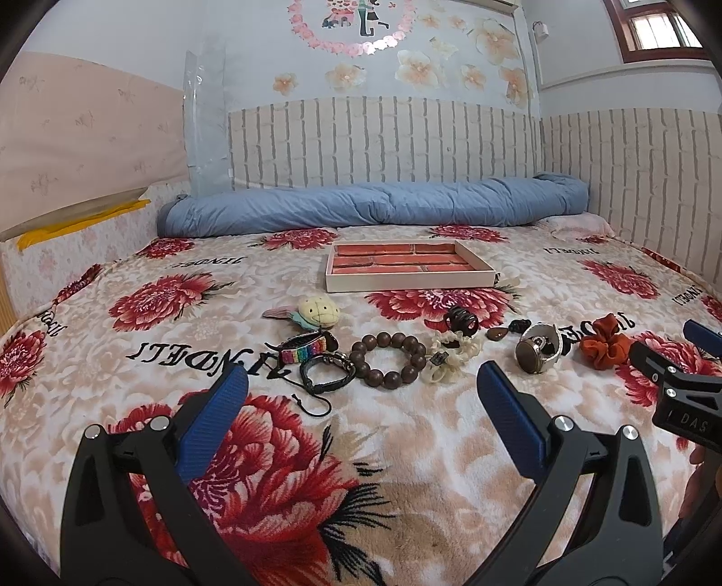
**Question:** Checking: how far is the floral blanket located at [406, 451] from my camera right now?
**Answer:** About 20.0 centimetres.

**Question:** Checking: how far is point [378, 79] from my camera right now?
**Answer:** About 116.5 centimetres.

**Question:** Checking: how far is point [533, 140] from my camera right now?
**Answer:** About 130.0 centimetres.

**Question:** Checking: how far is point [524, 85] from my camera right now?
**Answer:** About 115.0 centimetres.

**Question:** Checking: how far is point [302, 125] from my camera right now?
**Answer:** About 125.1 centimetres.

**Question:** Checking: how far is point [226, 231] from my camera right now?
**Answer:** About 100.6 centimetres.

